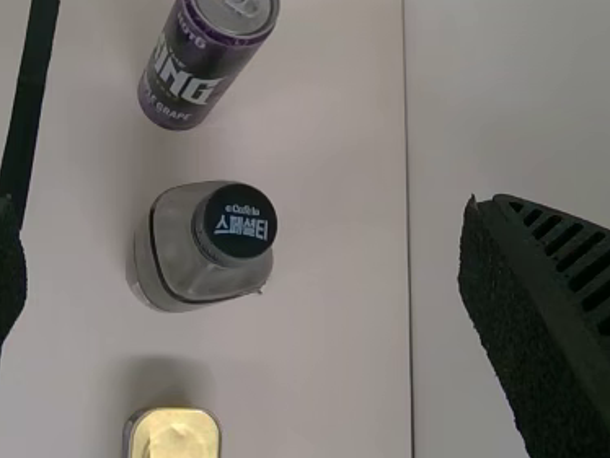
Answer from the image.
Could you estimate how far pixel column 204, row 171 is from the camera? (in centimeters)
48.4 cm.
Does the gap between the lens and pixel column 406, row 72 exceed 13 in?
Yes.
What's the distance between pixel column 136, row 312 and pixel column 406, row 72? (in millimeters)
319 mm.
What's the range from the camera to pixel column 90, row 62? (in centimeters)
46.5 cm.
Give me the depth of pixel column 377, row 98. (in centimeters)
56.3 cm.
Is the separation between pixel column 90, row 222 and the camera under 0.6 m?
Yes.
